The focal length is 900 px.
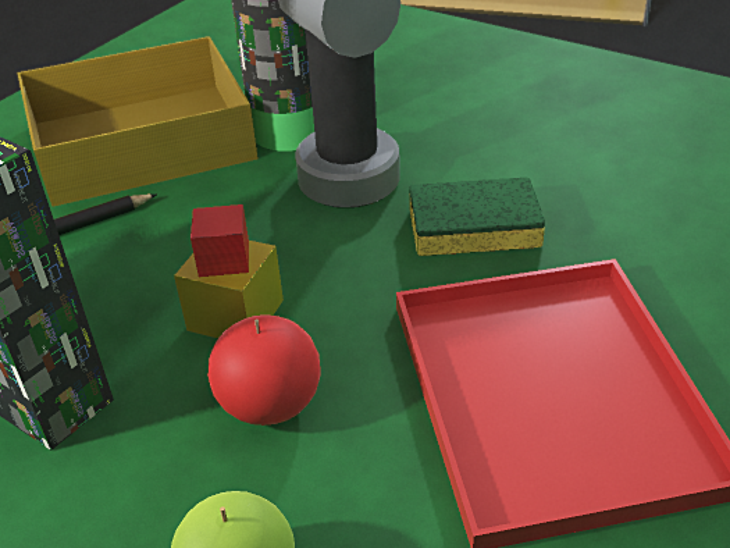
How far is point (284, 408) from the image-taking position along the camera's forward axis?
57.0 centimetres

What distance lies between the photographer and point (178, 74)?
3.093 ft

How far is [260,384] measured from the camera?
0.560 meters

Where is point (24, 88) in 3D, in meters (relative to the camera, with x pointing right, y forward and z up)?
(-0.328, 0.886, 0.179)

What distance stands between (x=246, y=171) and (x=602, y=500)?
18.04 inches

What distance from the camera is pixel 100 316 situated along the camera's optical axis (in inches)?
27.34

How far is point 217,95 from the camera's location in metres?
0.951

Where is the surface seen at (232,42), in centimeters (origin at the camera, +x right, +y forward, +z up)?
(-15.3, 105.4, 26.8)

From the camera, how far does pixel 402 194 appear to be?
804mm

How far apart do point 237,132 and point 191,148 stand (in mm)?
44

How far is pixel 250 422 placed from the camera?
0.580 meters

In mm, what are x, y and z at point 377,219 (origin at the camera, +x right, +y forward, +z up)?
(11, 776, 47)

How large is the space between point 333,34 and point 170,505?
360mm

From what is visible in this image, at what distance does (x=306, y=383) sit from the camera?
574 mm

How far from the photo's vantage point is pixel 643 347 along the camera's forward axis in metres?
0.638
